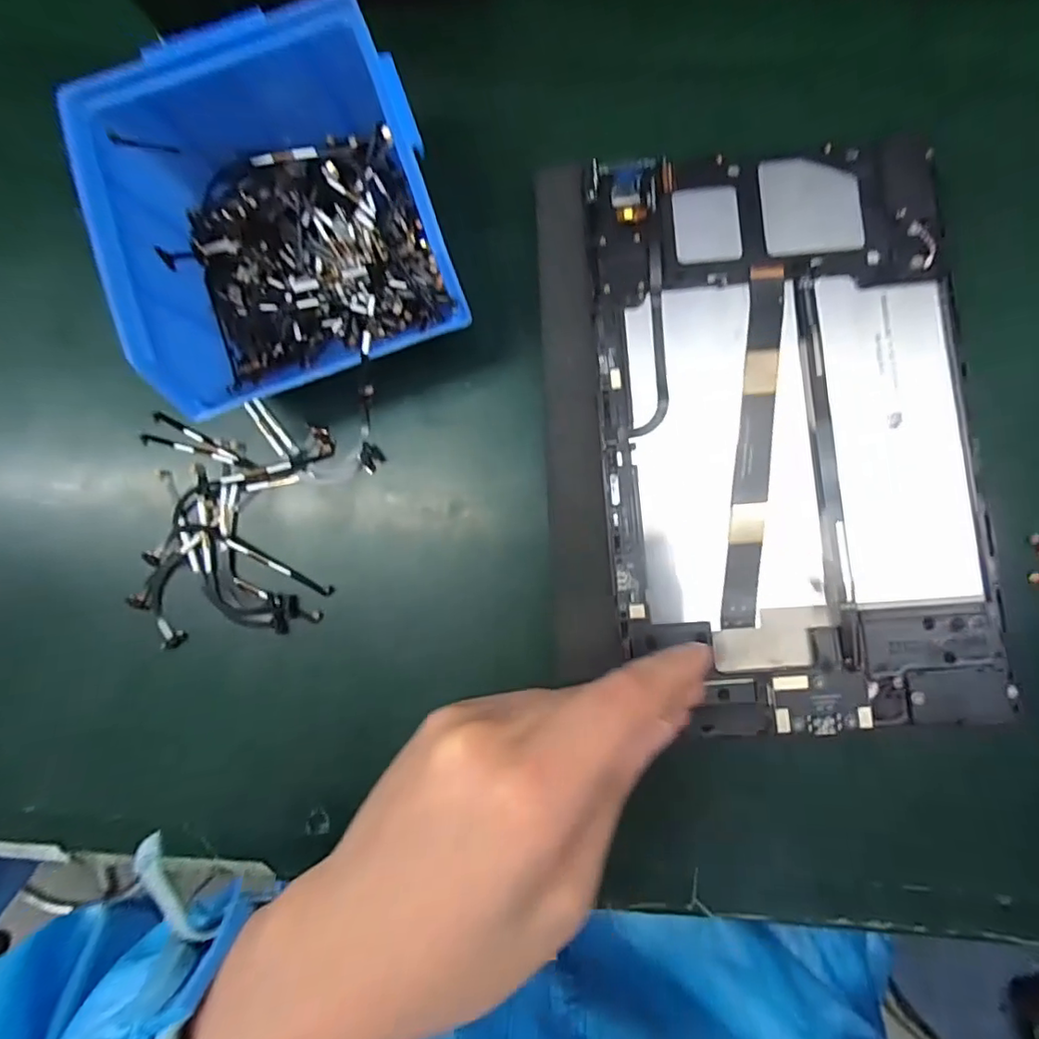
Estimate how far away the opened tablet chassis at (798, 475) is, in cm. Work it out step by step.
Edges: (771, 158), (818, 738)
Physical size ≈ 23.7 cm
Apparent size = √((818 - 771)² + (738 - 158)²) = 582 px
Focal length ≈ 580 px
Distance from the camera = focal length × physical size / apparent size = 580 × 23.7 / 582 = 23.6 cm
